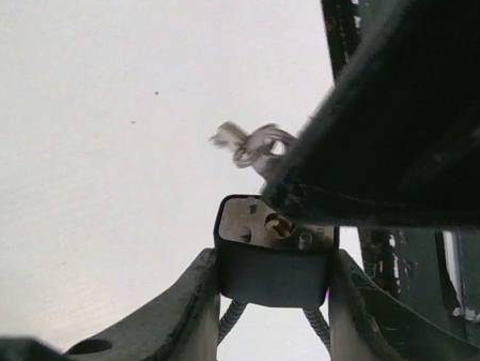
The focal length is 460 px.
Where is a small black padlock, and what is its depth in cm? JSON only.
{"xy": [276, 254], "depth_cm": 12.2}
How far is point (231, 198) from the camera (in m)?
0.131
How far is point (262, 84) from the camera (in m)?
0.301
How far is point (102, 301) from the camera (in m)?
0.305
